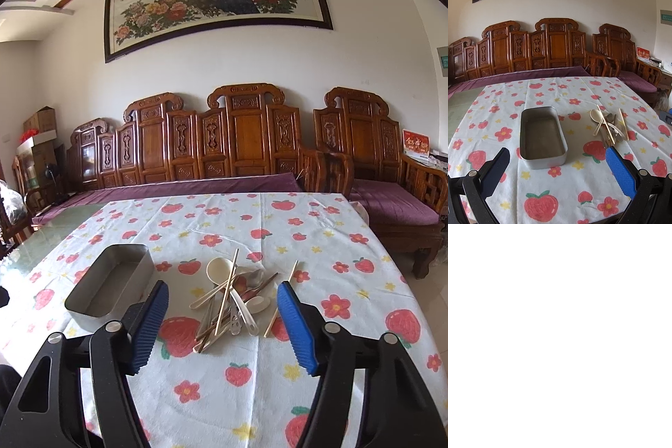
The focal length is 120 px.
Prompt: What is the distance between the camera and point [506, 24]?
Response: Approx. 1030 mm.

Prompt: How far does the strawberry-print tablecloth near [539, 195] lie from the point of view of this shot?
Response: Approx. 229 mm.

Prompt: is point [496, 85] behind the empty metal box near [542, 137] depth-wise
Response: Yes.

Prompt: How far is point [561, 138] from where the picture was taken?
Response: Approx. 364 mm.

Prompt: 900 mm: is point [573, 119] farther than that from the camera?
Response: No.

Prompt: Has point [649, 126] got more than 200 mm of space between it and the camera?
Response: Yes.

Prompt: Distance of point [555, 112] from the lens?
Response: Approx. 415 mm.

